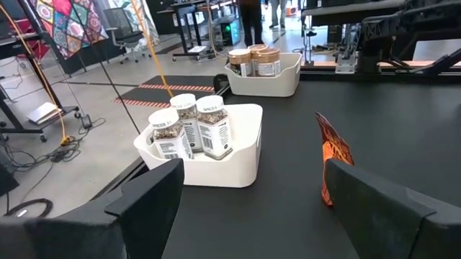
After a 100 millimetres push forward along its pointing axis, is the end effector still shy of the white lid located at (163, 118)?
Yes
Compute the distance from the fingertips to the white-lidded jar located at (168, 134). Answer in a sentence.
The distance from the fingertips to the white-lidded jar located at (168, 134) is 274 millimetres.
Left or right: where is the white lid located at (163, 118) relative to the jaws? Answer in a sentence.
The white lid located at (163, 118) is positioned to the gripper's left.
